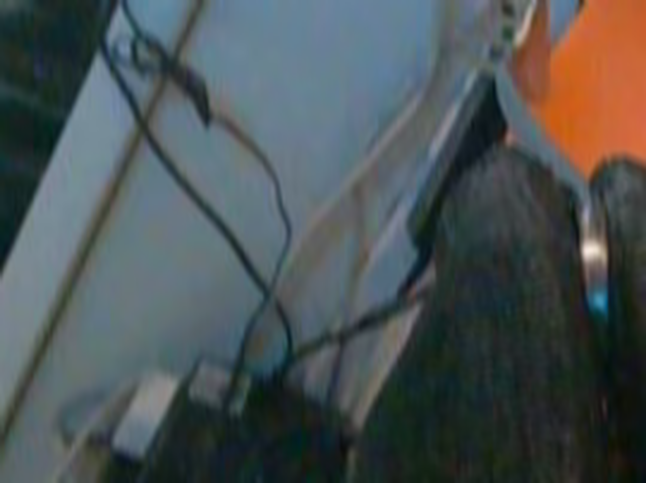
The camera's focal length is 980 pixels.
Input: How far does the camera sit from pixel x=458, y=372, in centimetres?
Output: 6.7 centimetres.
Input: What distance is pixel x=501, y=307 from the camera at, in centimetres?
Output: 7.0 centimetres.
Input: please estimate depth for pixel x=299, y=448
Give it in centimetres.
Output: 58.8 centimetres.
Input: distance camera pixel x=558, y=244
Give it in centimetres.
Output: 7.6 centimetres.
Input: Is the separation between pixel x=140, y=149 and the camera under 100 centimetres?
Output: Yes.
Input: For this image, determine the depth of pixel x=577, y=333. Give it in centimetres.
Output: 6.8 centimetres.
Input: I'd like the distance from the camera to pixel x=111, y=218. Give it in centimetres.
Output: 63.1 centimetres.
